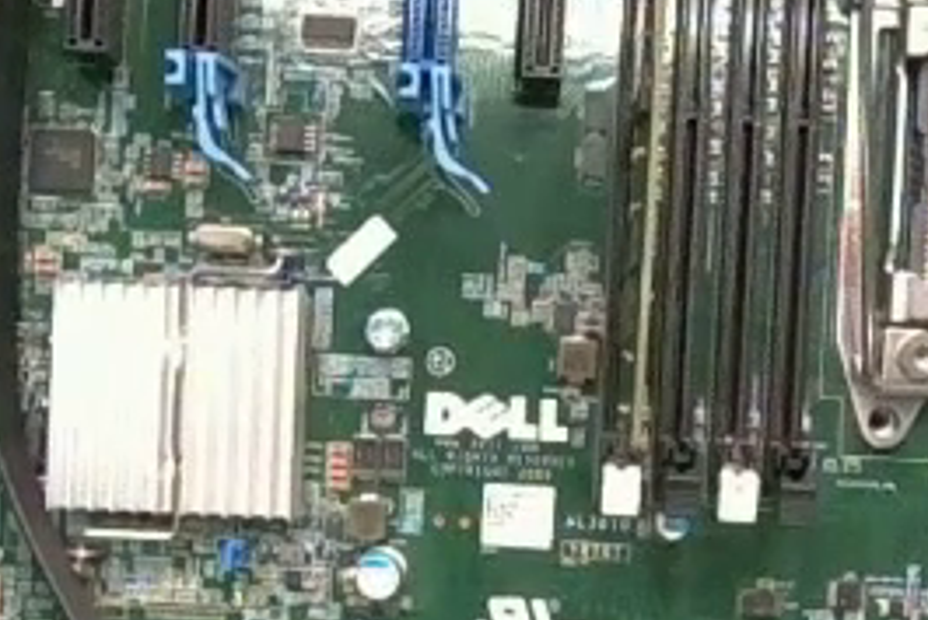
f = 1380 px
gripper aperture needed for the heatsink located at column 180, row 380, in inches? approx. 1.8 in
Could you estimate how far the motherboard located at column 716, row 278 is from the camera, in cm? approx. 25.4 cm
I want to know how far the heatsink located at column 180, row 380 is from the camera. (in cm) approx. 24.7 cm
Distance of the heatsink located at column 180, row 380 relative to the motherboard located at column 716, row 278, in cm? approx. 9.9 cm
